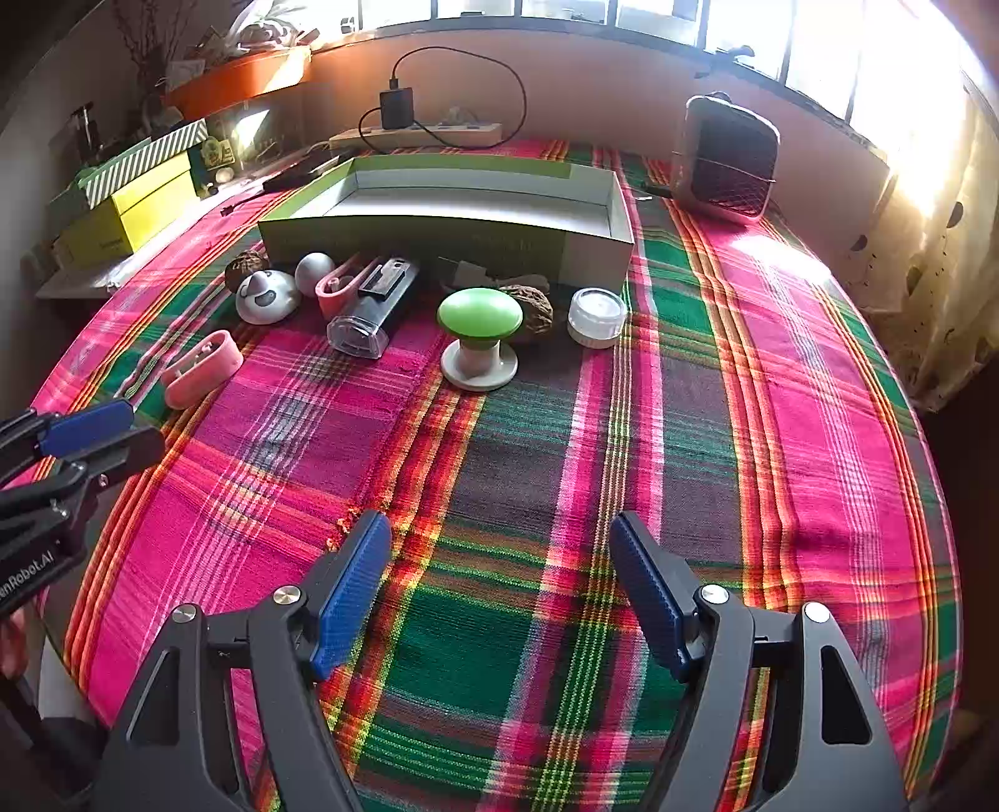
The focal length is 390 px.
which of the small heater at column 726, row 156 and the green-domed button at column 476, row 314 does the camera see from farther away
The small heater is deeper.
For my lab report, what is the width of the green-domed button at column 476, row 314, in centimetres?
Something like 3.3 centimetres.
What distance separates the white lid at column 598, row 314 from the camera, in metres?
About 0.169 metres from the camera.
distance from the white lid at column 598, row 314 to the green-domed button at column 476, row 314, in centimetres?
Straight line: 6.1 centimetres.
